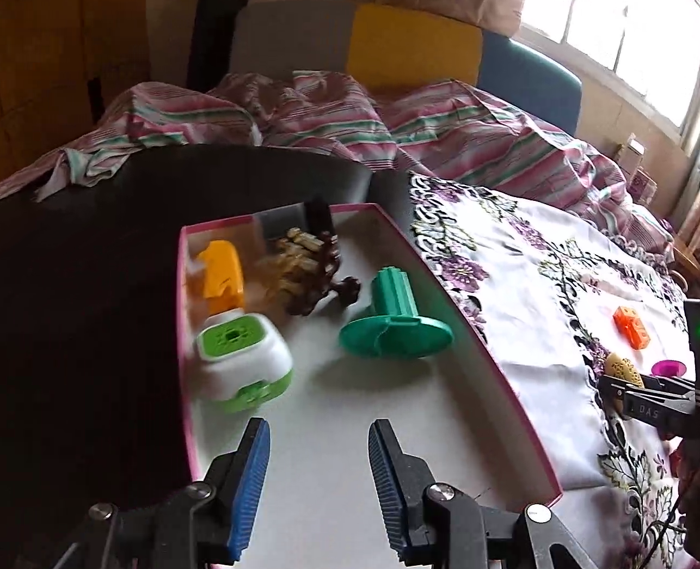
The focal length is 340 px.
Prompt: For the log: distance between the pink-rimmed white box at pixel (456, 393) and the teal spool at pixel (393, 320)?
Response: 0.070 meters

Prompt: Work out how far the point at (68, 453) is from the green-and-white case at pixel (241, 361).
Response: 0.150 meters

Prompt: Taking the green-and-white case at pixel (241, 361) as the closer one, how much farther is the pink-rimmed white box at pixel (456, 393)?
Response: 0.060 meters

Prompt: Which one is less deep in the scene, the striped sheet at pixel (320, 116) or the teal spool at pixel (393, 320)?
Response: the teal spool

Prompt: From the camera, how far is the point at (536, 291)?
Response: 0.342 meters

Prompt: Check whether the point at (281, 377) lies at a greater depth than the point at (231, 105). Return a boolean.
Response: false

